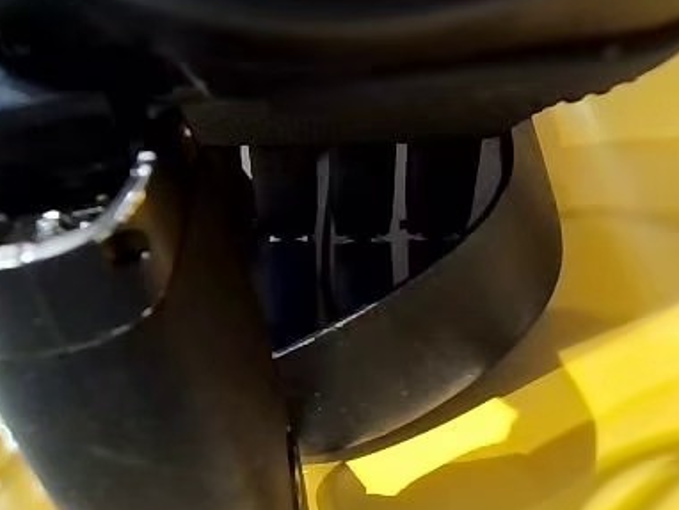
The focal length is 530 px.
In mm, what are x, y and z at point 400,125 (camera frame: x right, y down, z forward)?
(8, -17, 69)

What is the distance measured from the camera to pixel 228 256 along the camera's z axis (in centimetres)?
6.4

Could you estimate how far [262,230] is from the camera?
0.385 feet

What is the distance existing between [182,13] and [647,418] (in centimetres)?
11.1

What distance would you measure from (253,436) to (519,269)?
69 mm

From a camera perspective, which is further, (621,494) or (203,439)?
(621,494)

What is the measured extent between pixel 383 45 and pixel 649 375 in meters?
0.099

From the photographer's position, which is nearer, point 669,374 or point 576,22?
point 576,22

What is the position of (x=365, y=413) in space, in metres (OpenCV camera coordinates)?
(0.005, 0.032, 0.105)

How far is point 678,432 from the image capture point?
103 millimetres

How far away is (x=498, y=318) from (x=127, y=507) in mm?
78

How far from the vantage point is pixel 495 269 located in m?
0.107

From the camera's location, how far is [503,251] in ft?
0.357

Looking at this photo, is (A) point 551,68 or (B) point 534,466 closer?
(A) point 551,68

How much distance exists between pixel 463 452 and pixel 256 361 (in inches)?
2.89

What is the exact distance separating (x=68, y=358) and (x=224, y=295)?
0.060 ft

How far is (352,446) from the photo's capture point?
0.125m

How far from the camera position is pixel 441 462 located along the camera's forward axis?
122 millimetres

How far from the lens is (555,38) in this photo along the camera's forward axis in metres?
0.055

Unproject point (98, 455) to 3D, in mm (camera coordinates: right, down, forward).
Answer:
(-27, 23, 58)

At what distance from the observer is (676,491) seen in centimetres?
9.4
